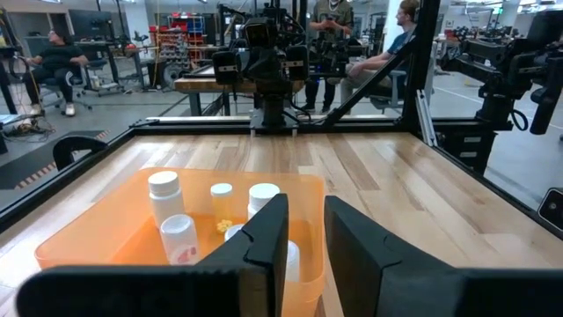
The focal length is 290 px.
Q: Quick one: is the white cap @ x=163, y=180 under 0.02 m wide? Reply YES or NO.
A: NO.
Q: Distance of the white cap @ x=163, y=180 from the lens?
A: The white cap @ x=163, y=180 lies at roughly 36.3 cm from the camera.
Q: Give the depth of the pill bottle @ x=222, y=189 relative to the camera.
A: Measured from the camera, the pill bottle @ x=222, y=189 is 35.8 cm away.
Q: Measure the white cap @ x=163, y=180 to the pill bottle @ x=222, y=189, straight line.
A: Between the white cap @ x=163, y=180 and the pill bottle @ x=222, y=189, the distance is 7.8 cm.
